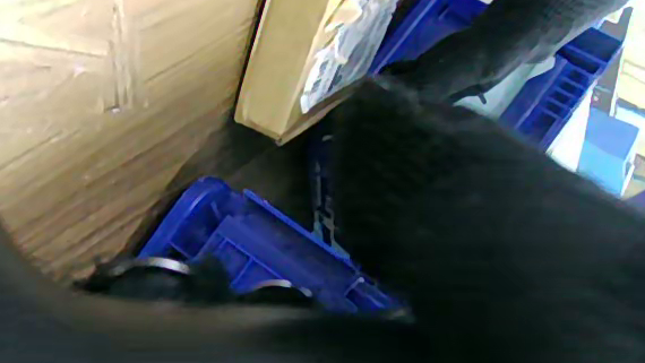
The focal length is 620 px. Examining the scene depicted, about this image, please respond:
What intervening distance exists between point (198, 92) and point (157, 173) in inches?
1.72

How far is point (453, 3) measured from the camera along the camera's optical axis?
1.635 ft

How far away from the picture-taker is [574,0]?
30.9 cm

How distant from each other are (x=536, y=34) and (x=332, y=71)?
97 mm

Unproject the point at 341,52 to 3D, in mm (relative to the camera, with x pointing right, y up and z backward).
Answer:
(8, 67, -346)

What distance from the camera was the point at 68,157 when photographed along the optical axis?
22.9 cm

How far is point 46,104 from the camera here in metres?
0.204

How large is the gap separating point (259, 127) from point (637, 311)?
0.923 feet

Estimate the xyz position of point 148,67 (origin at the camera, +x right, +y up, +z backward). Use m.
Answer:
(-0.070, 0.046, -0.249)

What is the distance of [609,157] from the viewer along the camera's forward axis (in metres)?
0.942

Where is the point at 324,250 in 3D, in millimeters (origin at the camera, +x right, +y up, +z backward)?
(0, -33, -300)

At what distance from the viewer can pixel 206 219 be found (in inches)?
12.62

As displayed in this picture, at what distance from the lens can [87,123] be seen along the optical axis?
0.229m

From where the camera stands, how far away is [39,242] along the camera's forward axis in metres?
0.238

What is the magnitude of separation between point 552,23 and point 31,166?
0.238 m

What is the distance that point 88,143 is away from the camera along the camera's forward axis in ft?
0.774
